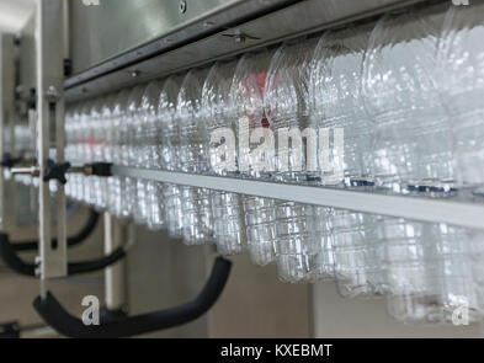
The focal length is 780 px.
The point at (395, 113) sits 75 centimetres from the camera.
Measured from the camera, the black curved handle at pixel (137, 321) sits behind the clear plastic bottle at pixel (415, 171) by 36 centimetres.
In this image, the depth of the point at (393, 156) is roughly 74 centimetres.
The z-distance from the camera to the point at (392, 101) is 75 centimetres.
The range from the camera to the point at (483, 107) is 69 centimetres.
